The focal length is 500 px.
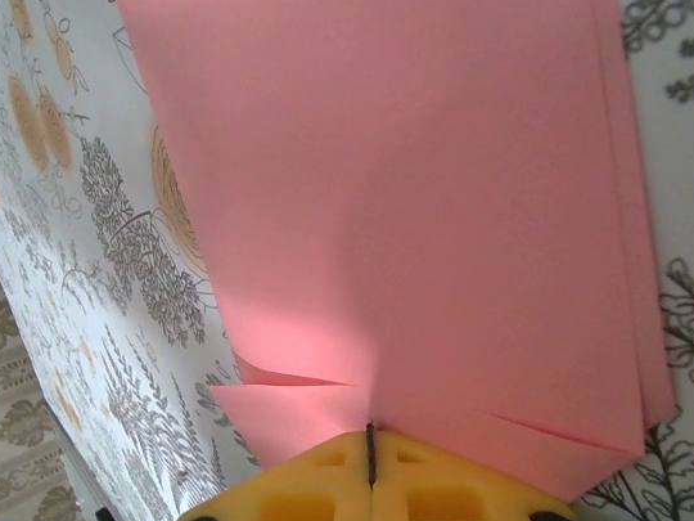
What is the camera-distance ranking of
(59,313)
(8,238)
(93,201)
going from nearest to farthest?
(93,201), (59,313), (8,238)

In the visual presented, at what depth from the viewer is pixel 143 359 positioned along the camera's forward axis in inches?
7.95

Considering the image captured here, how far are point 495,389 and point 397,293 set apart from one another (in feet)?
0.063

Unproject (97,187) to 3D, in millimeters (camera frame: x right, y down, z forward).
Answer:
(-85, -25, 174)

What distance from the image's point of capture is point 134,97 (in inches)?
4.99

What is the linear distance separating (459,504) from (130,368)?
0.190m

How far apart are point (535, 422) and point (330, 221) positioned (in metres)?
0.042

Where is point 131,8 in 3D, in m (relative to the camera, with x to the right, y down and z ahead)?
(-0.046, -0.054, 0.109)

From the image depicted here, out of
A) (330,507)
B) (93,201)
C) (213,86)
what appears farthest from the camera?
(93,201)

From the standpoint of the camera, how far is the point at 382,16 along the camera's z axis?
6.2 cm

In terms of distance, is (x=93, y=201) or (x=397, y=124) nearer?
(x=397, y=124)

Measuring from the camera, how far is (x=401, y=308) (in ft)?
0.246

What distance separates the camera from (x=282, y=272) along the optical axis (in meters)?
0.096

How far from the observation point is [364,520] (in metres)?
0.061

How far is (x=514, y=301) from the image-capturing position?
0.196 ft

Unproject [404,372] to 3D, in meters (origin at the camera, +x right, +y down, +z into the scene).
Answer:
(0.009, 0.018, 0.079)

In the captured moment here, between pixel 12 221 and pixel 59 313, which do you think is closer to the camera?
pixel 59 313

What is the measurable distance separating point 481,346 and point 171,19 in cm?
8.3

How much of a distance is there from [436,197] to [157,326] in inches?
5.38

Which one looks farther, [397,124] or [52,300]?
[52,300]

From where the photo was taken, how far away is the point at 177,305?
5.95 inches

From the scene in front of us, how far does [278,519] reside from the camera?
7.0cm

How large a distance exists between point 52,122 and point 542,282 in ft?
0.643
